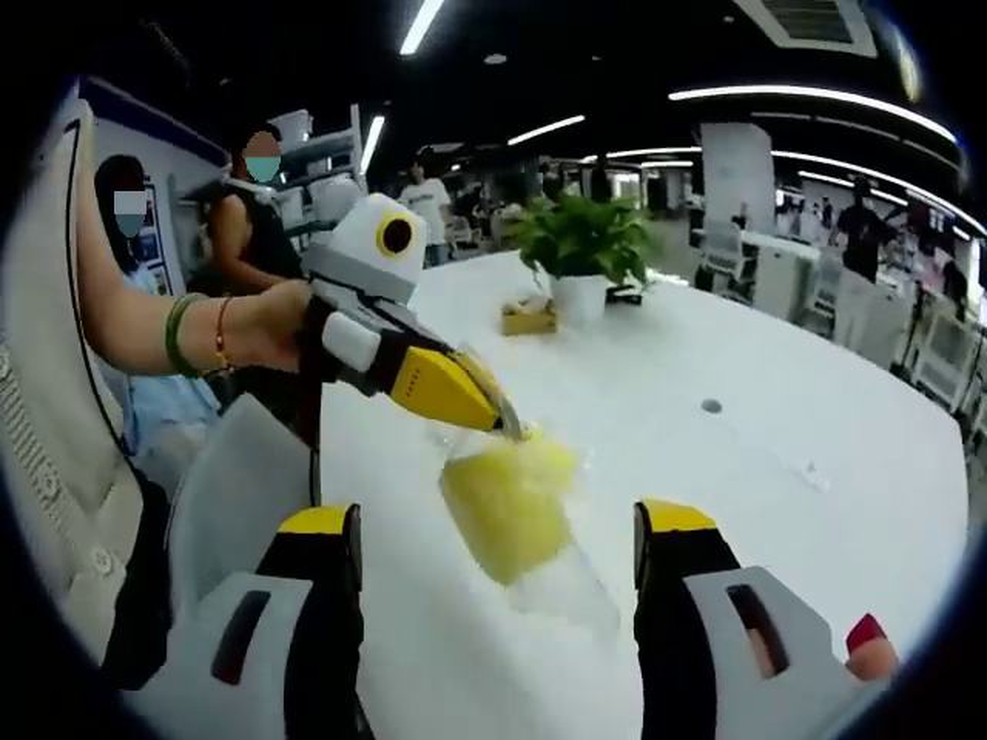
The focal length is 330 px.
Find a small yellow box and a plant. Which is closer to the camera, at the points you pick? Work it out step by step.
Small yellow box: pixel (515, 322), depth ≈ 78.6 cm
Plant: pixel (577, 235), depth ≈ 69.1 cm
Depths: 69.1 < 78.6
Closer to the camera: plant
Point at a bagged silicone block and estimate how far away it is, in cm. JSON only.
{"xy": [505, 489], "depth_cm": 14.0}
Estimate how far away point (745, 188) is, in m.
3.42
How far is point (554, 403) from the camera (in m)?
0.54
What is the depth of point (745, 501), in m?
0.29
